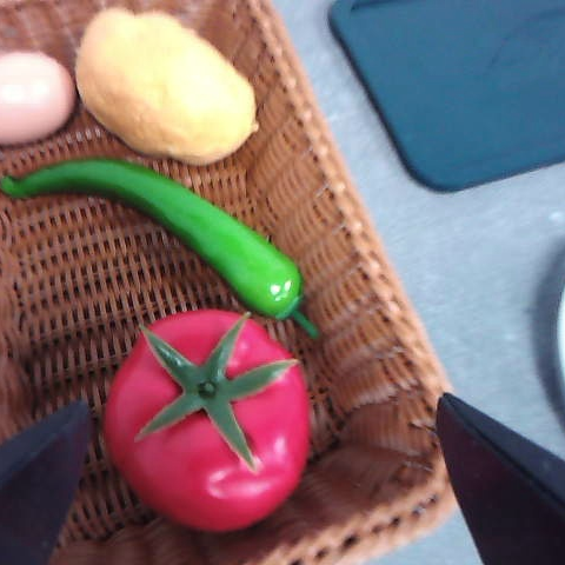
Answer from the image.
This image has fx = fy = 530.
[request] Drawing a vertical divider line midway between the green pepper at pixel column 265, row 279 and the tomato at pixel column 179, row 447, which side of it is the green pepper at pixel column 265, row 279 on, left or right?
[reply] right
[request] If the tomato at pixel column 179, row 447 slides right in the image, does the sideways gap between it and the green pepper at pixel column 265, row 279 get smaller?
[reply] yes
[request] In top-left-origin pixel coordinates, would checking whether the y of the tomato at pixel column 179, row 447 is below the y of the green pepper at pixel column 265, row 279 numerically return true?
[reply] no
